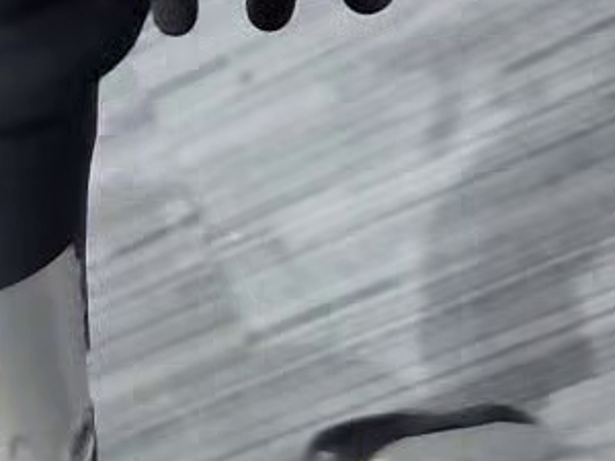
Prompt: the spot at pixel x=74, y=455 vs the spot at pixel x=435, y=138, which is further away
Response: The spot at pixel x=435, y=138.

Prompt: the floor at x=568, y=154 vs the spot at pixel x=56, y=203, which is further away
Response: The floor at x=568, y=154.

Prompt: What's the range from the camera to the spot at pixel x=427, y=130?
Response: Approximately 589 millimetres.

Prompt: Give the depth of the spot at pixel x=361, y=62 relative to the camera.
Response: Approximately 604 millimetres.

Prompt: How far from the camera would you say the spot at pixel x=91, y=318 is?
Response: Approximately 595 millimetres.

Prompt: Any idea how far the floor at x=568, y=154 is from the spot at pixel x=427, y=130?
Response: Approximately 114 millimetres.

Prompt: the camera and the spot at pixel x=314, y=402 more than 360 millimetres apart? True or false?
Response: True.

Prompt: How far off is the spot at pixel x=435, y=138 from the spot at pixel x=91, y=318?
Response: Approximately 369 millimetres.

